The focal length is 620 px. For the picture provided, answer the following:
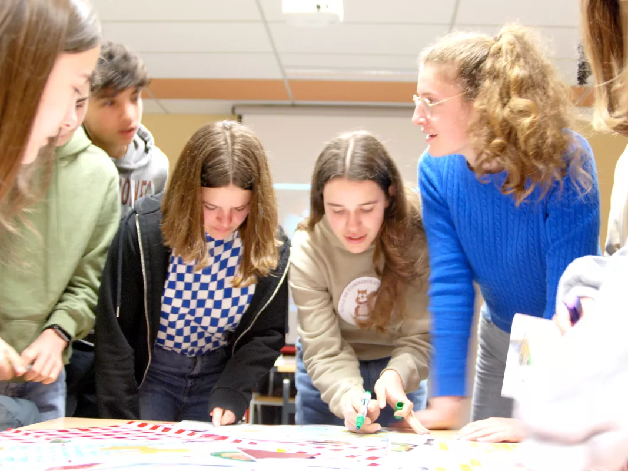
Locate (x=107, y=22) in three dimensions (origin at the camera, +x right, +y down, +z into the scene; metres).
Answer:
(-1.10, -1.14, 3.36)

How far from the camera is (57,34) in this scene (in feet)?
2.11

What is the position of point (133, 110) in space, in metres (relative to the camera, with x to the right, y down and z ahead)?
(-0.48, -0.34, 1.68)

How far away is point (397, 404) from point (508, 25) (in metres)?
0.83

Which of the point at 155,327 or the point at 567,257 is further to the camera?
the point at 155,327

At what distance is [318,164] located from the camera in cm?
153

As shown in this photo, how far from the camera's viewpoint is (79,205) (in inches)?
56.5

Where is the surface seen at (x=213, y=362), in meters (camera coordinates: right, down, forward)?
(-0.23, 0.30, 1.46)

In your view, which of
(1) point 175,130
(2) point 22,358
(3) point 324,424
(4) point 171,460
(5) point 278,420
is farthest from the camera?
(1) point 175,130

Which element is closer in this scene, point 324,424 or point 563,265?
point 563,265

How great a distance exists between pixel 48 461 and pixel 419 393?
983 millimetres

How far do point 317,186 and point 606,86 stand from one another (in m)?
0.85

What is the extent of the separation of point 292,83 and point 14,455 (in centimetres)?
363

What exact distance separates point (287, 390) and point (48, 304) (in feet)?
8.65

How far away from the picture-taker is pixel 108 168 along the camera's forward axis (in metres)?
1.51

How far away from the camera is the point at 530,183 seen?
1.15 meters

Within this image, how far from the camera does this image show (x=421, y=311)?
146 cm

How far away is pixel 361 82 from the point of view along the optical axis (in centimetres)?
412

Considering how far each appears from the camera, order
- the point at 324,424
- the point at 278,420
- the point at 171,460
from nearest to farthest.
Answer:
the point at 171,460
the point at 324,424
the point at 278,420

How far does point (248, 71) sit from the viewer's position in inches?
159

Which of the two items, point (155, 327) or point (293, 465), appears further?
point (155, 327)

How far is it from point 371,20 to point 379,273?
2154mm

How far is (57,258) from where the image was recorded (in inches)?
54.3
